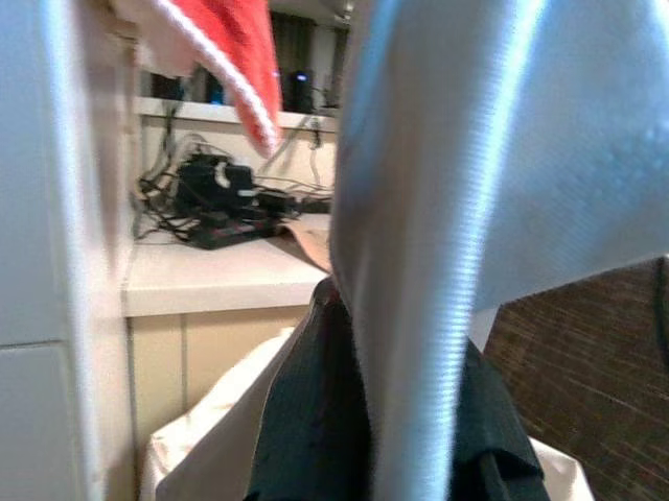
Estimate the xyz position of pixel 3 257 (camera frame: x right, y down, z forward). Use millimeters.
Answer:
(-187, 3, 236)

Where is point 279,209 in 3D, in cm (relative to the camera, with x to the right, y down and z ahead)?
(-11.2, -8.2, 82.5)

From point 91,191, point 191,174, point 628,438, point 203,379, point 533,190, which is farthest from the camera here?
point 191,174

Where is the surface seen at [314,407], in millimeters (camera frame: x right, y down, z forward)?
(-3, 22, 61)

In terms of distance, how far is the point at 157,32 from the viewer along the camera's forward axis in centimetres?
29.4

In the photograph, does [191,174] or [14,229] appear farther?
[191,174]

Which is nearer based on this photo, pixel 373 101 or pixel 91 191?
pixel 373 101

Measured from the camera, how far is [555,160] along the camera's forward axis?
2.47 inches

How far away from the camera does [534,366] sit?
573mm

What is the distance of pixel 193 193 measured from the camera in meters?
0.817

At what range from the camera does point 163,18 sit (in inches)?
10.79

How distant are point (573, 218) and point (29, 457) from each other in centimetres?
35.1

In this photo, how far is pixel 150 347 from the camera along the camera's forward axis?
53.8cm

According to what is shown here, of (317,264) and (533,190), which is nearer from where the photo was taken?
(533,190)

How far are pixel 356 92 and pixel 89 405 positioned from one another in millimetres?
300

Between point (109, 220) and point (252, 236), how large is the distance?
39.4 cm

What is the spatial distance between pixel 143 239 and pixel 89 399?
0.449 metres

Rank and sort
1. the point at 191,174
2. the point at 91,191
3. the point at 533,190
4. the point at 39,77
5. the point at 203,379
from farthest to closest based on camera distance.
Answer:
the point at 191,174 > the point at 203,379 > the point at 91,191 > the point at 39,77 > the point at 533,190

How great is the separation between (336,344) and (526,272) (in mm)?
33

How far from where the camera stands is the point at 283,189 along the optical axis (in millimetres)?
1040

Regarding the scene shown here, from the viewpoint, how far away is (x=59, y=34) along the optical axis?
0.736 ft

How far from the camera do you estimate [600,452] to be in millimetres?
481

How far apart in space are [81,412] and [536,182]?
0.321 m
